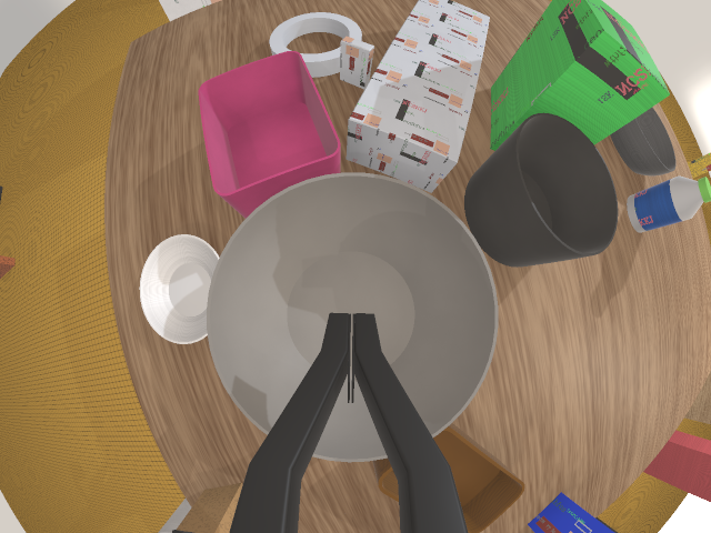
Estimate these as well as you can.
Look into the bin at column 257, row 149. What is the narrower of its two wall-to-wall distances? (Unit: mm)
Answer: 84 millimetres.
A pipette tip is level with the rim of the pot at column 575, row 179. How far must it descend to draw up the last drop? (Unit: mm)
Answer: 89 millimetres.
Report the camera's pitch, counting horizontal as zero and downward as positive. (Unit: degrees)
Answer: 83°.
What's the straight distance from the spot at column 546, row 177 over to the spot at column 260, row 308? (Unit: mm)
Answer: 295 millimetres.
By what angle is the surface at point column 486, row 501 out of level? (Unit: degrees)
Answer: 90°.
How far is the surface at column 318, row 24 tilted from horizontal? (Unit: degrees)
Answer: 90°.
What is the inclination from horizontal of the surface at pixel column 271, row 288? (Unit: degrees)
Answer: 51°.
